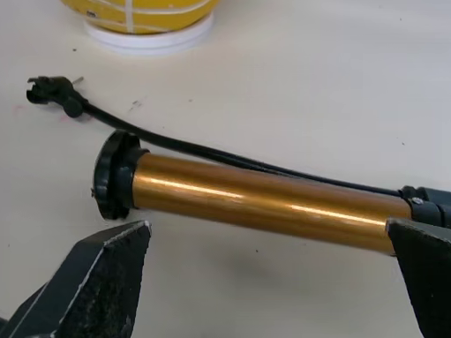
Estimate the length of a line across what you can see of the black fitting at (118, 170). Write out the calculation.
True size ≈ 4.5 cm
Endpoints: (106, 219), (128, 133)
Apparent size = √((128 − 106)² + (219 − 133)²) = 89 px
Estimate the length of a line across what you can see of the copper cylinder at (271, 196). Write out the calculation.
True size ≈ 2.7 cm
Endpoints: (266, 229), (276, 175)
Apparent size = √((276 − 266)² + (229 − 175)²) = 55 px
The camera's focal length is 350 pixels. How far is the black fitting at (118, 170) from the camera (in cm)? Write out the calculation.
Distance = focal length × true size ÷ apparent size = 350 × 4.5 ÷ 89 = 17.7 cm
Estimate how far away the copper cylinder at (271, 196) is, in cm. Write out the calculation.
Distance = focal length × true size ÷ apparent size = 350 × 2.7 ÷ 55 = 17.2 cm
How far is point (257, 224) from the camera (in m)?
0.169
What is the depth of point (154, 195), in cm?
16.7
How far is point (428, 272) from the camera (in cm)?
8.0
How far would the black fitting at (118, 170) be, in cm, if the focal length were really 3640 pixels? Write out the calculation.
Distance = focal length × true size ÷ apparent size = 3640 × 4.5 ÷ 89 = 184.0 cm
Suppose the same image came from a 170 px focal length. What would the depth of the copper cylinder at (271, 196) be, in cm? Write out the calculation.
Distance = focal length × true size ÷ apparent size = 170 × 2.7 ÷ 55 = 8.3 cm
